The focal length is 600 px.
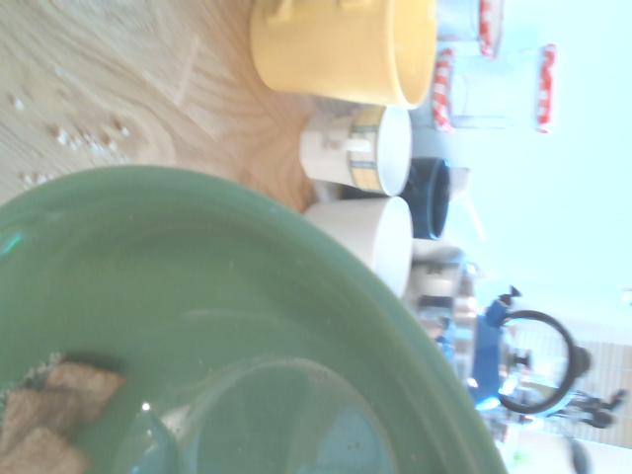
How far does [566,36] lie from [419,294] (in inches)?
14.65

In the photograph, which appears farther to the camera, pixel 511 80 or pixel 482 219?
pixel 482 219

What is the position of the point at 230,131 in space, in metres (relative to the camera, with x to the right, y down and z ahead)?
(-0.061, -0.070, 0.419)

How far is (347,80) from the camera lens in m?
0.409

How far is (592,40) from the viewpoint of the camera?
1.799 feet

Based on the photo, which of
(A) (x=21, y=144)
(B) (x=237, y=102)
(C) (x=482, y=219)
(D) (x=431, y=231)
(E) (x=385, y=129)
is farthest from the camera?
(C) (x=482, y=219)

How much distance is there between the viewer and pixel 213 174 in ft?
1.336

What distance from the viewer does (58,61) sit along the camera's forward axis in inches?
11.30

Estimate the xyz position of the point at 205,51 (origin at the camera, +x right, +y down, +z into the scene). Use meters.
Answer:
(-0.071, -0.115, 0.385)

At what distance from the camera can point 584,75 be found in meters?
0.584

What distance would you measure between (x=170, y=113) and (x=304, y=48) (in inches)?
4.19

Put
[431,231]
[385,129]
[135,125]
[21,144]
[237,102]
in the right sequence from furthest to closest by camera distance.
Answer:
[431,231] → [385,129] → [237,102] → [135,125] → [21,144]

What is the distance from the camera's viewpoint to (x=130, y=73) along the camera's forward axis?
329 mm

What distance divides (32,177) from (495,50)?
1.336 ft

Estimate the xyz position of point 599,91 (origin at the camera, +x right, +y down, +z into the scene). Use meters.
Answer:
(0.276, -0.137, 0.592)

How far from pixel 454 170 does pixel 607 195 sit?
0.192m

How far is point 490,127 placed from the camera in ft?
2.013

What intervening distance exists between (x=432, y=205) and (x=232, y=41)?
0.304 m

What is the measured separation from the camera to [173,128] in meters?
0.365

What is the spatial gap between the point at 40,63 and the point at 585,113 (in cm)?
53.1

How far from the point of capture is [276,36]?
0.417 m

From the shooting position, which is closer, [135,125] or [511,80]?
[135,125]

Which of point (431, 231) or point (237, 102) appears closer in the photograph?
point (237, 102)
